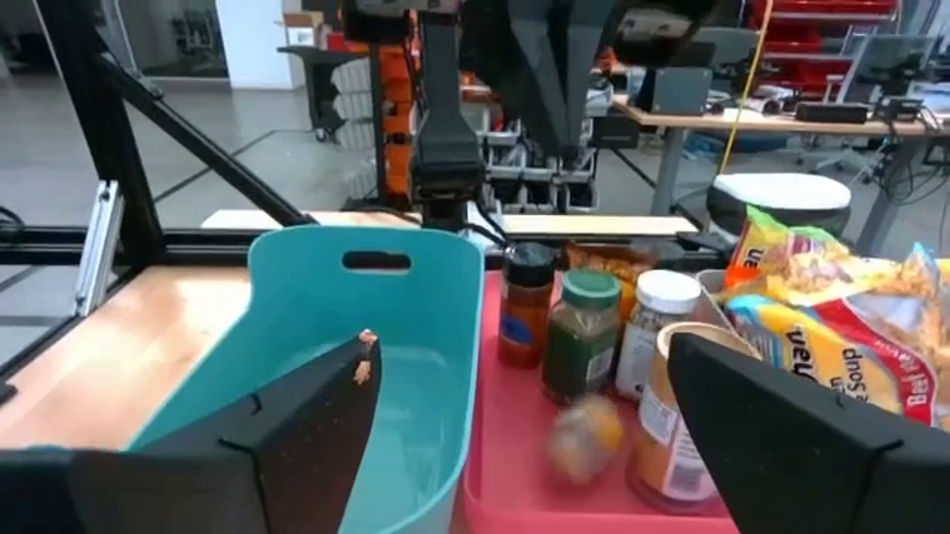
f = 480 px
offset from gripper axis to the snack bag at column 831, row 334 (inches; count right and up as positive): (7.3, -2.8)
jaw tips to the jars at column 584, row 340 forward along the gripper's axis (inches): 8.8
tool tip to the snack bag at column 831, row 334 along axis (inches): 5.5
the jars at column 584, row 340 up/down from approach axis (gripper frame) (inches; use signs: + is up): -4.8
